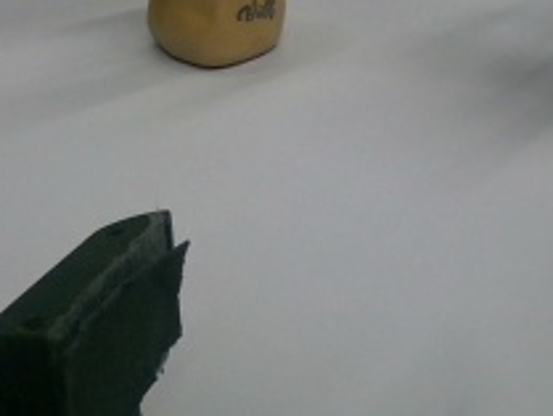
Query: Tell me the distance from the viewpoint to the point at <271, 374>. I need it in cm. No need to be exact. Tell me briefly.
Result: Relative to the camera, the point at <271, 374> sits at a depth of 19 cm.
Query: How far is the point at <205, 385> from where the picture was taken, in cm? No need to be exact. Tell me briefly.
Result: From where the picture was taken, the point at <205, 385> is about 19 cm away.
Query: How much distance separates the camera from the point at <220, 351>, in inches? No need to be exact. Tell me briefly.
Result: Along the camera's viewing axis, the point at <220, 351> is 8 in out.
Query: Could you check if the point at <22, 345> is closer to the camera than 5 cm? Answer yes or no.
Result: No.
